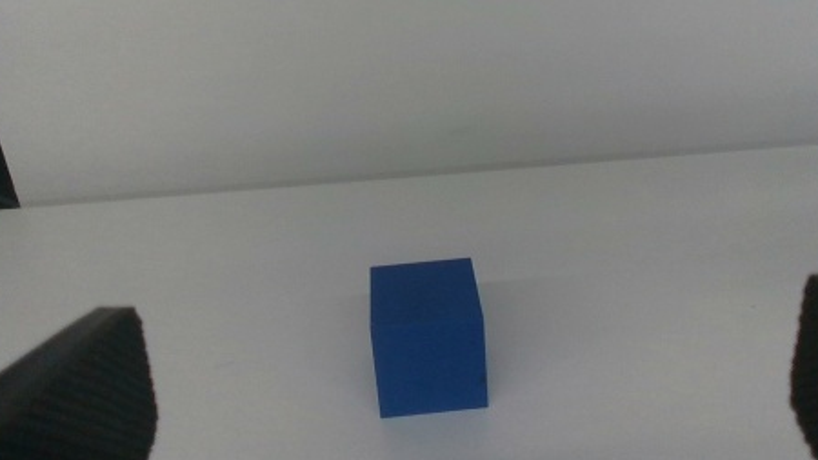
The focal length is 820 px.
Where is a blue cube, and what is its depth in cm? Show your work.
Position in the image: (428, 335)
Edge pixels: (420, 262), (435, 412)
Apparent size = sqrt((435 - 420)^2 + (412 - 262)^2) = 151 px
True size ≈ 6.8 cm
Distance = focal length * true size / apparent size = 820 * 6.8 / 151 = 36.9 cm
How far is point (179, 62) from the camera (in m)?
0.585
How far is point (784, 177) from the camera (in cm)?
56.2
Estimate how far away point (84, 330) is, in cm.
10.8
